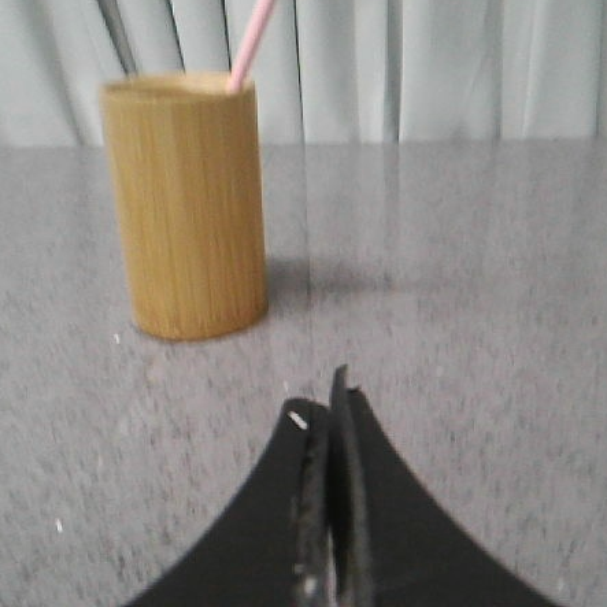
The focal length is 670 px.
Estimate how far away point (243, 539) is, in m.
0.073
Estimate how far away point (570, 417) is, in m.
0.299
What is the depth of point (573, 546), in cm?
23.5
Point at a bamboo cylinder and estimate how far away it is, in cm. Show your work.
Position in the image: (178, 134)
Endpoints: (117, 213), (260, 198)
Size in pixels = √((260 - 117)² + (213 - 198)²) = 144 px
Actual size ≈ 7.6 cm
Depth = focal length × actual size / size in pixels = 670 × 7.6 / 144 = 35.4 cm
